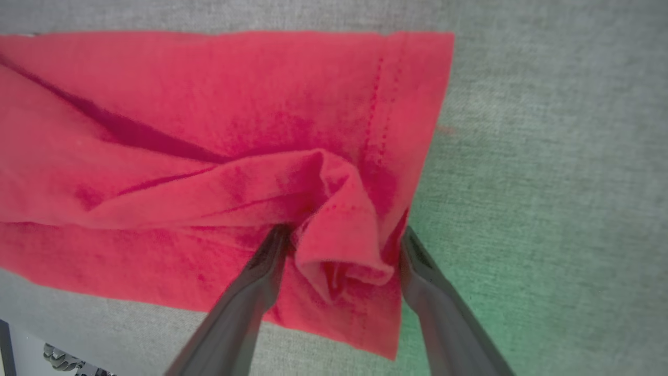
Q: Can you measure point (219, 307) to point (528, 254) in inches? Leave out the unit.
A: 3.7
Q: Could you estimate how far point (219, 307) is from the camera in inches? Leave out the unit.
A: 2.6
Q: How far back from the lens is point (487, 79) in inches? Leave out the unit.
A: 3.0
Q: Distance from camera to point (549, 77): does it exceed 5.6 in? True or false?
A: false
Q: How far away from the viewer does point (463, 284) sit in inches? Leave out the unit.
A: 3.6
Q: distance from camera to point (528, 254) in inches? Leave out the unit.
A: 3.3
